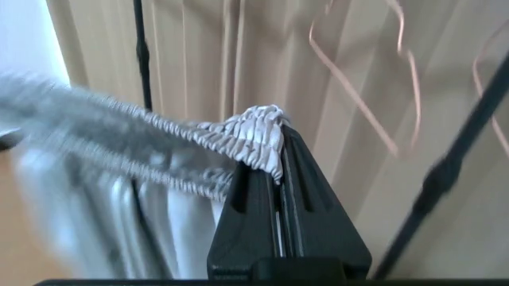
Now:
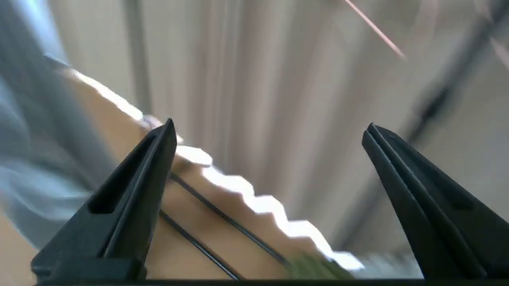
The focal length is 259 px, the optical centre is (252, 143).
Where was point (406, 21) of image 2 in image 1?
[397, 84]
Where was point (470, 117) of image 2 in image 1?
[475, 172]
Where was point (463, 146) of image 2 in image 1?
[473, 200]
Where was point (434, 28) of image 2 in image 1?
[425, 90]
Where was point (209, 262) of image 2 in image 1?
out of view
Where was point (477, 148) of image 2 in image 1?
[488, 201]
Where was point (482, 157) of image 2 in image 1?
[495, 211]
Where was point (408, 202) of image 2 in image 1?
on the gripper
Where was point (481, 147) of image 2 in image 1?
[492, 201]
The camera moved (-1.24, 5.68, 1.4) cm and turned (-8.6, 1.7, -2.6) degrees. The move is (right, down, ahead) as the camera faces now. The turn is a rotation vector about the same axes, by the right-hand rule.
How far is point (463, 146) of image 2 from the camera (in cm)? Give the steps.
Match in image 1: (473, 200)
Lens distortion: small
Without the rotation = (473, 200) rotated by (8.6, -1.7, 2.6) degrees = (453, 169)
Parallax in y = 169 − 146 = 23 px
Pixels from centre = 169 − 143 = 26 px
Depth = (focal length × move down − pixels from centre × move ahead) ÷ parallax = (259 × 5.68 − 26 × 1.4) ÷ 23 = (1471.12 − 36.4) ÷ 23 = 1434.72 ÷ 23 = 62.4 cm
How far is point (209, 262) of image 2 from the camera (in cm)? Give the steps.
Match in image 1: out of view, so can't triangulate
Estimated depth ≈ 88.7 cm
